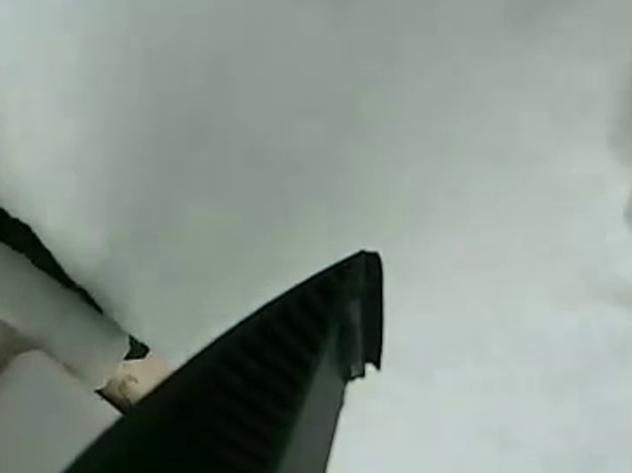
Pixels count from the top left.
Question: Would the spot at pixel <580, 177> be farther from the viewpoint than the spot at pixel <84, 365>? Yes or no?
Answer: no

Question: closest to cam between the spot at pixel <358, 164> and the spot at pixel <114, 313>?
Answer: spot at pixel <358, 164>

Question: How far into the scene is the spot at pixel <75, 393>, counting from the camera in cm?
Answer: 22.4

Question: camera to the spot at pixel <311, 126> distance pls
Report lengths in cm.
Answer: 16.7

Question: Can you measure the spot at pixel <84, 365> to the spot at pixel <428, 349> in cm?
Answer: 9.4

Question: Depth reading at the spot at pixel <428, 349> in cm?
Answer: 19.9

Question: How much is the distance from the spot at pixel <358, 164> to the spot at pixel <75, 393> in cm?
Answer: 10.7

